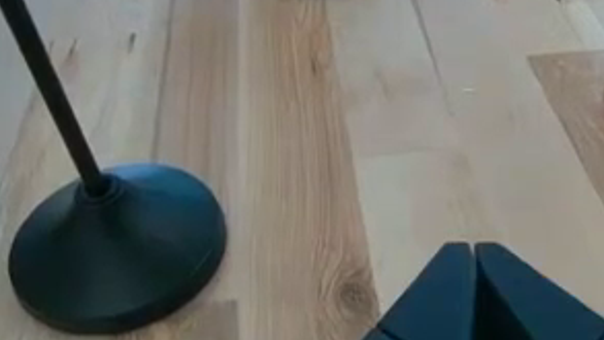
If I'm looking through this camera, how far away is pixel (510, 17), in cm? Its depth is about 33.8 centimetres.
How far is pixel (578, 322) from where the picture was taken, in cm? 7.2 centimetres from the camera.
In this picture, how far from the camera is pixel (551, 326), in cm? 7.2 centimetres.
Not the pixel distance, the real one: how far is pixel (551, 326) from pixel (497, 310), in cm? Estimated: 1.0 centimetres.
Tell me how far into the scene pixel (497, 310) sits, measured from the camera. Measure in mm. Roughly 81 millimetres.
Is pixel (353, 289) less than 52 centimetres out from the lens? yes
